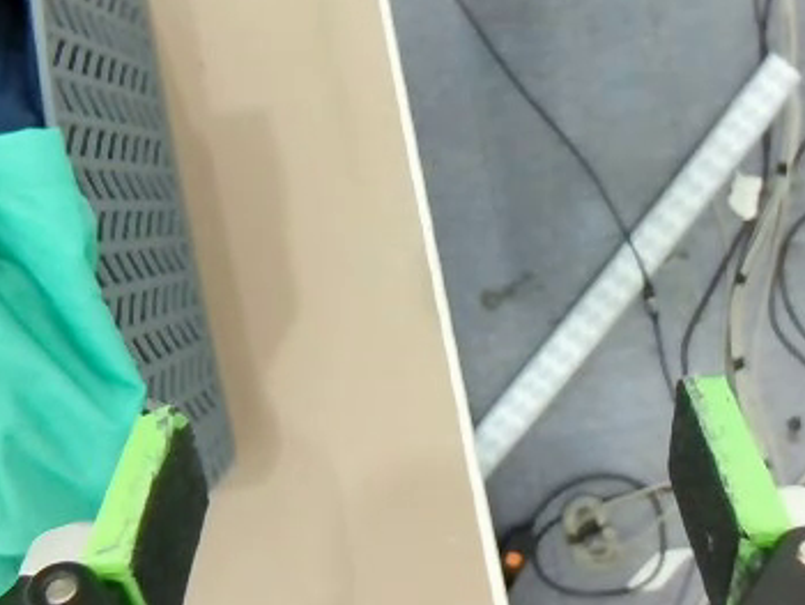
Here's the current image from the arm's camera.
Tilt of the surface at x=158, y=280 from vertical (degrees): 4
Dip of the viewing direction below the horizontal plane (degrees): 79
